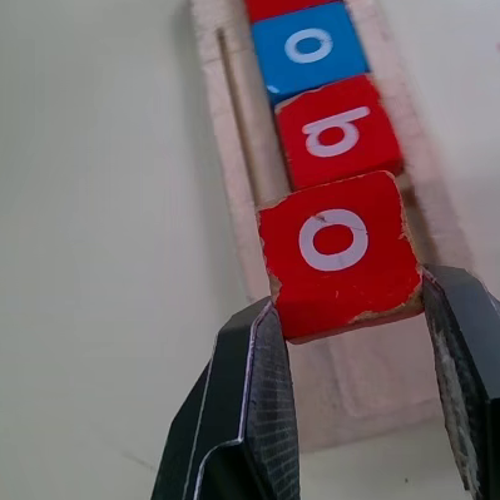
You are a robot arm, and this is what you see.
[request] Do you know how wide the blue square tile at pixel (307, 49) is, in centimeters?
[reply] The width across the blue square tile at pixel (307, 49) works out to 3.1 centimeters.
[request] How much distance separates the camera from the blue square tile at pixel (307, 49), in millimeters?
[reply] The distance from the camera to the blue square tile at pixel (307, 49) is 149 millimeters.
